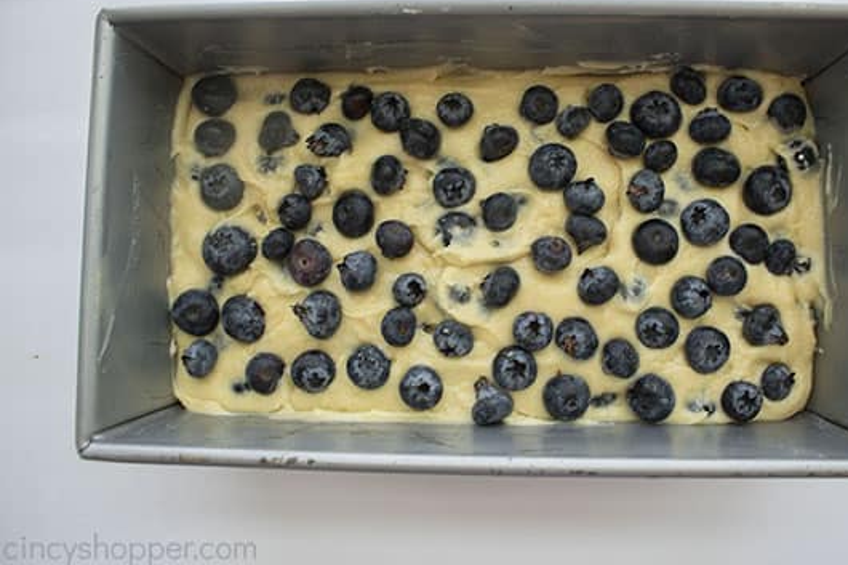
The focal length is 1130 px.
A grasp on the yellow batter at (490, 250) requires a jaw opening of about 0.107 metres.
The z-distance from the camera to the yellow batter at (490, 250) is 0.347 metres.
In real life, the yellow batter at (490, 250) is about 0.200 metres long.
